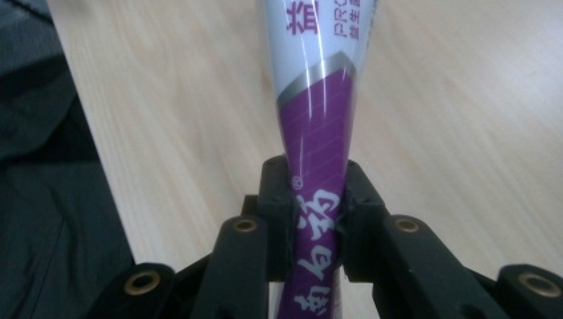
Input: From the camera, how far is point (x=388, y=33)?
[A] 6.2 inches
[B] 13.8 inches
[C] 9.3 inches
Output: [C] 9.3 inches
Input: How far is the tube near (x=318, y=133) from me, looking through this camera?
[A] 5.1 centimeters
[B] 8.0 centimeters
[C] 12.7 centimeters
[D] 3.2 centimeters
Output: [B] 8.0 centimeters
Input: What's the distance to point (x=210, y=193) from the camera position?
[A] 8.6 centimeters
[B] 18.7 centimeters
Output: [B] 18.7 centimeters
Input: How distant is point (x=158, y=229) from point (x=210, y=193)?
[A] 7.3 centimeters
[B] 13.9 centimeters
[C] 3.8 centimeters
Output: [C] 3.8 centimeters
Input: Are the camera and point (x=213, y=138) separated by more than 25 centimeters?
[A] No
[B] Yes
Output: [A] No
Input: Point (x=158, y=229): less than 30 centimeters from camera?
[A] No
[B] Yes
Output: [B] Yes
